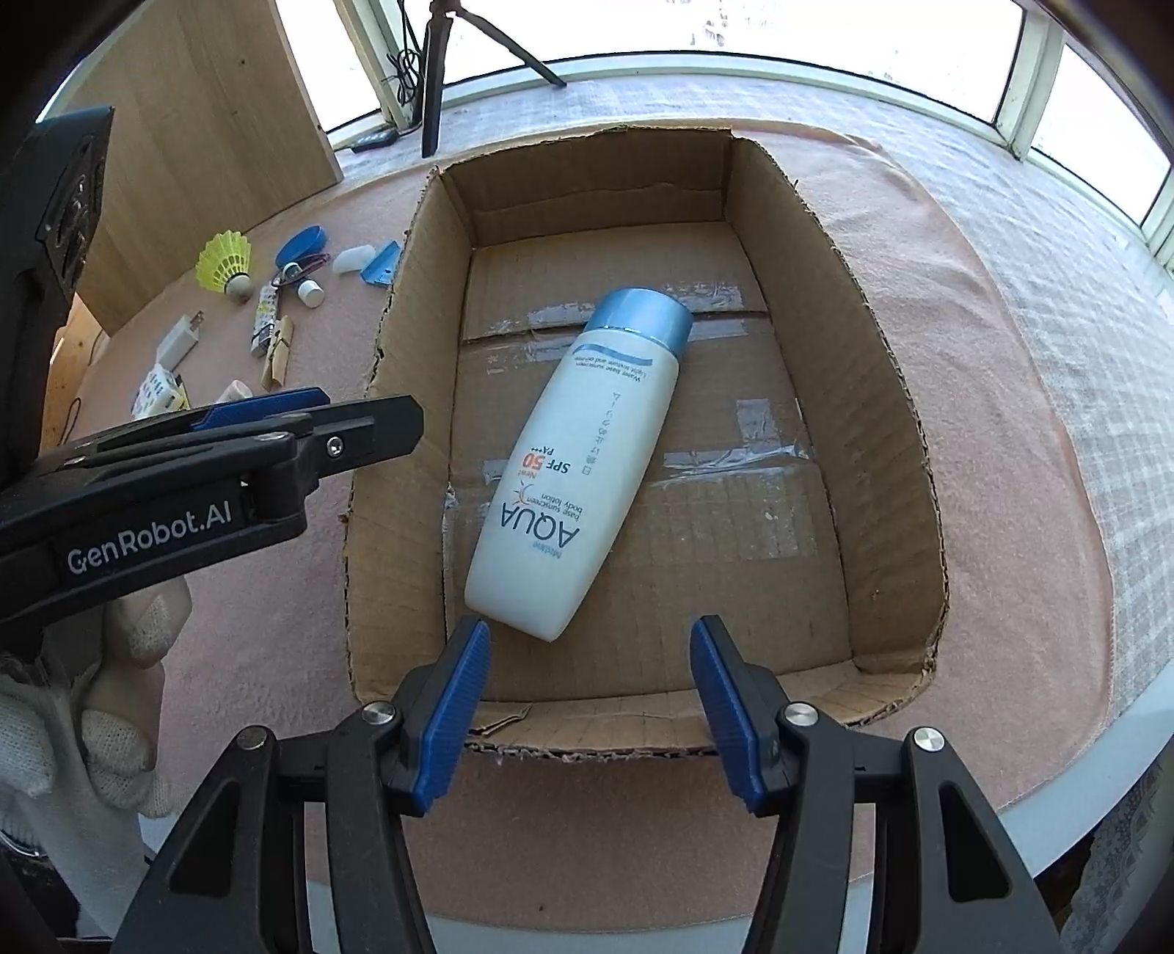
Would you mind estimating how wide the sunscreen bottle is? approx. 47 millimeters
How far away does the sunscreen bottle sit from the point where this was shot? approx. 149 millimeters
